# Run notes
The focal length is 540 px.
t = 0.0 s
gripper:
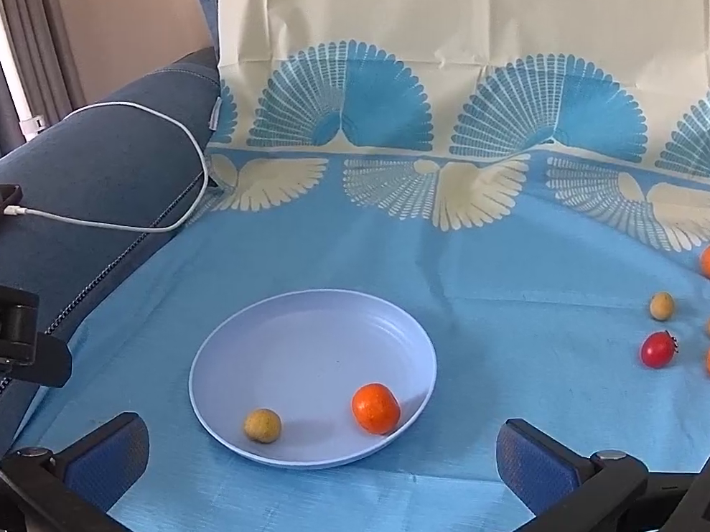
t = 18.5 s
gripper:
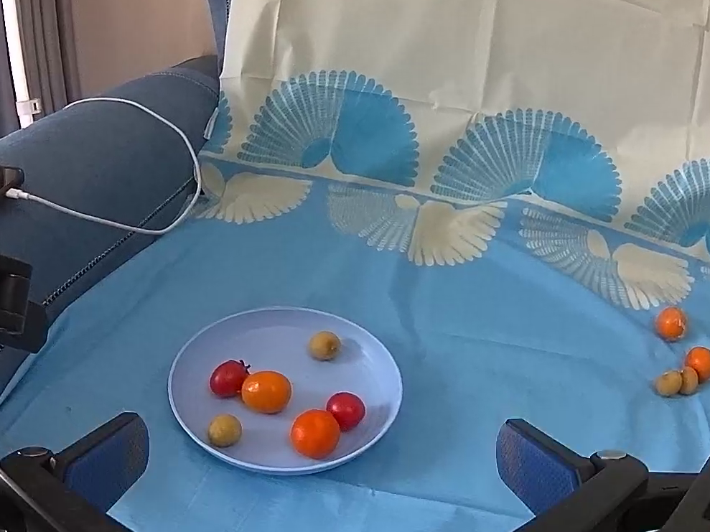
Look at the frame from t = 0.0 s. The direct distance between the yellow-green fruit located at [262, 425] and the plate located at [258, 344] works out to 4 inches.
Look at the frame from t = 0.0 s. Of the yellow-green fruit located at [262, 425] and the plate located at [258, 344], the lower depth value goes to the yellow-green fruit.
